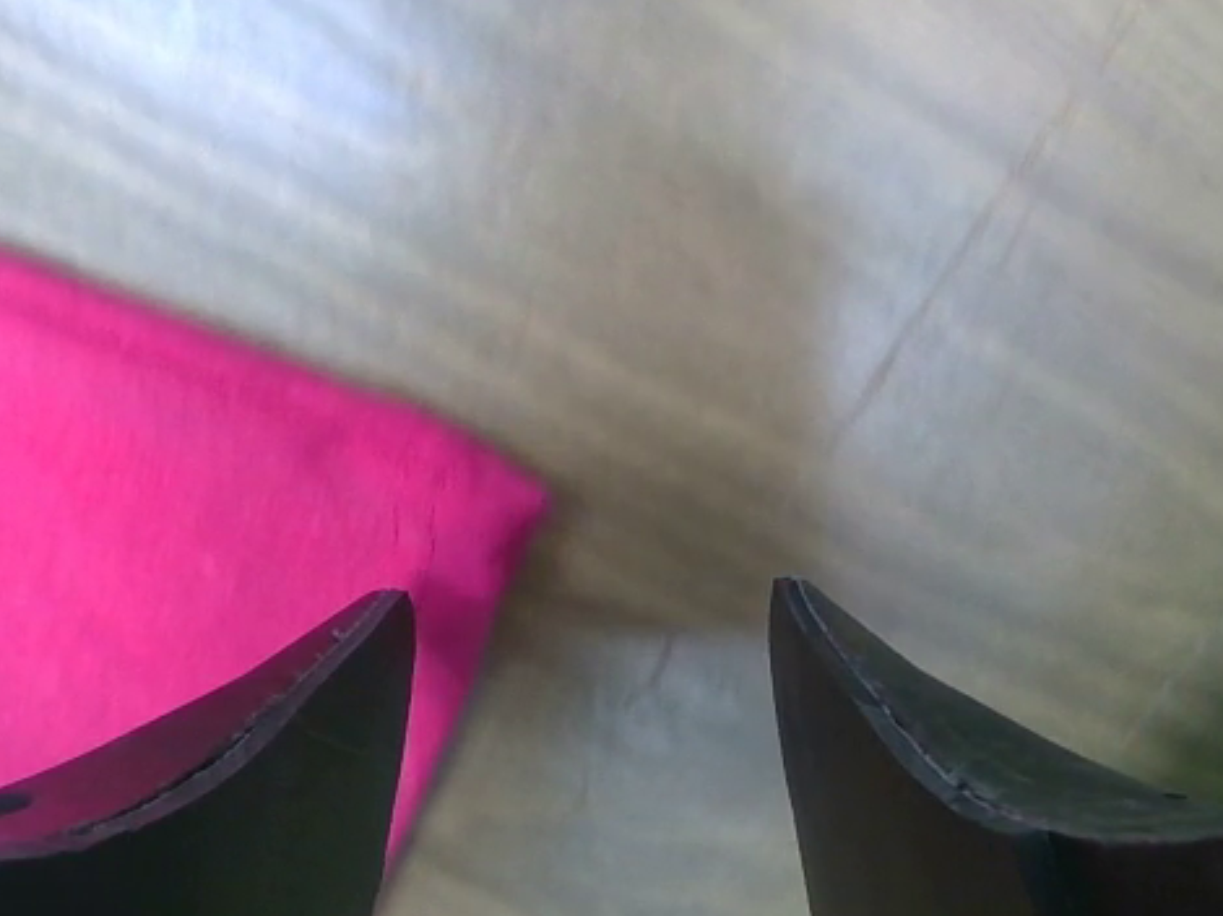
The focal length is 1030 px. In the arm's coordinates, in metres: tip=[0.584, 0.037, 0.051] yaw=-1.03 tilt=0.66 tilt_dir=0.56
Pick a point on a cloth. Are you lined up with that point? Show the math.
Cloth: pixel (74, 506)
Going straight down, the gripper lands at: (592, 578)
Gap right in the picture ~ -0.081 m
Gap up in the picture ~ 0.013 m
Picture right, in the arm's axes = (cos(yaw), sin(yaw)) = (cos(-1.03), sin(-1.03)) = (0.515, -0.857)
Picture up, in the arm's axes = (-sin(yaw), cos(yaw)) = (0.857, 0.515)
Move = gap right * picture right + gap up * picture up = -0.081 * (0.515, -0.857) + 0.013 * (0.857, 0.515) = (-0.031, 0.076) m
Goal = tip + move = (0.584, 0.037) + (-0.031, 0.076) = (0.553, 0.113) m
Distance to move = sqrt((-0.031)**2 + 0.076**2) = 0.082 m
Lined up (within 0.02 m)? 0.082 >= 0.02, so no
